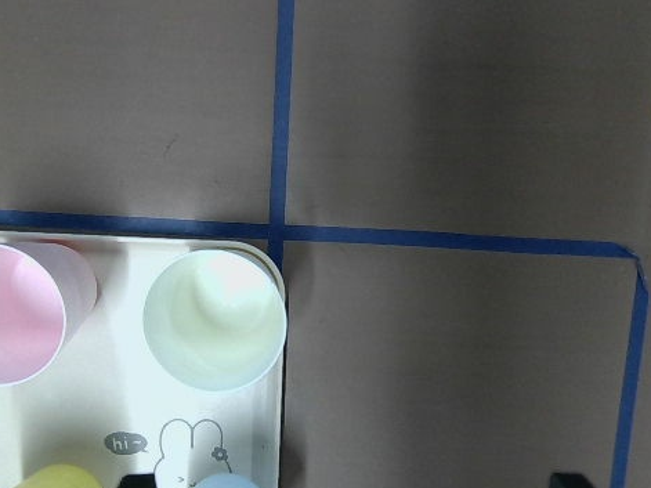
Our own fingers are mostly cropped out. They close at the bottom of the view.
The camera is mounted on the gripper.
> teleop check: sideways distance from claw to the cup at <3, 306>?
left: 20.2 cm
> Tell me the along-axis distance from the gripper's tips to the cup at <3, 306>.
approximately 23.5 cm
